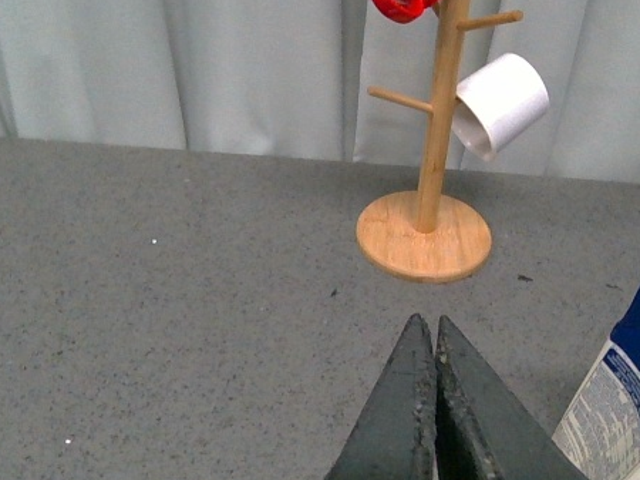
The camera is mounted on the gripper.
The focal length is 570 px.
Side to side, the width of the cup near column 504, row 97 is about 0.063 meters.
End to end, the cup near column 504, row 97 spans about 0.090 meters.
